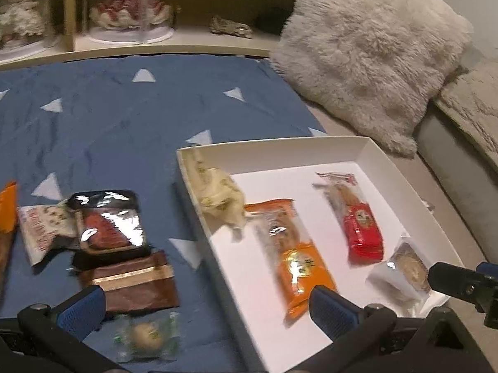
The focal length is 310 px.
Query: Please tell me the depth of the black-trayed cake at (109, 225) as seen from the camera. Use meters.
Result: 0.284 meters.
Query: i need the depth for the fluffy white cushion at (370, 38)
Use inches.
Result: 16.5 inches.
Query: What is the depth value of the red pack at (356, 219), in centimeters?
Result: 34.1 centimeters.
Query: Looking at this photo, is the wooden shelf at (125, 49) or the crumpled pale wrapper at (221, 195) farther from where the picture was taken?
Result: The wooden shelf.
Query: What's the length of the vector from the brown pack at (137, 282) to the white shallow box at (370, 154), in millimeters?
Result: 399 millimeters.
